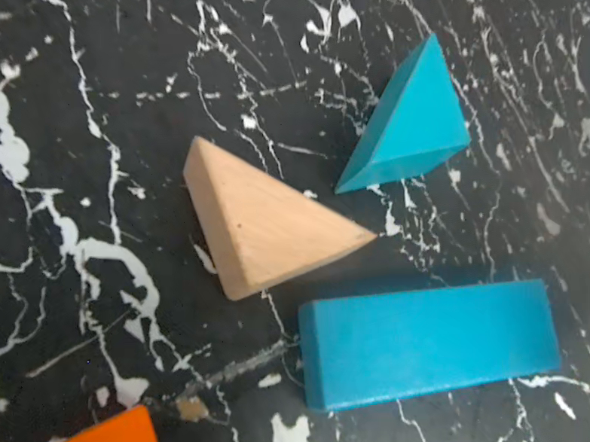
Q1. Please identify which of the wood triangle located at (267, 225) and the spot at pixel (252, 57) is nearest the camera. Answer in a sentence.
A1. It looks like the wood triangle located at (267, 225) is nearer.

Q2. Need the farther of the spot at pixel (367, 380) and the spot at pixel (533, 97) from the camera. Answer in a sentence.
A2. It would be the spot at pixel (533, 97).

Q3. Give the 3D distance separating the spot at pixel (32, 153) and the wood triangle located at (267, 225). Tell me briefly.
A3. Looks like 2.9 inches.

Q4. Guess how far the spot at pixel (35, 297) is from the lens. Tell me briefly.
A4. 5.6 inches from the camera.

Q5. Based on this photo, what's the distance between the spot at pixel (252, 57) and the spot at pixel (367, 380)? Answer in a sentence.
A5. It's about 4.3 inches.

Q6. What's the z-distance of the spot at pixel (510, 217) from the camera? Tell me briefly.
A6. Estimated at 7.8 inches.

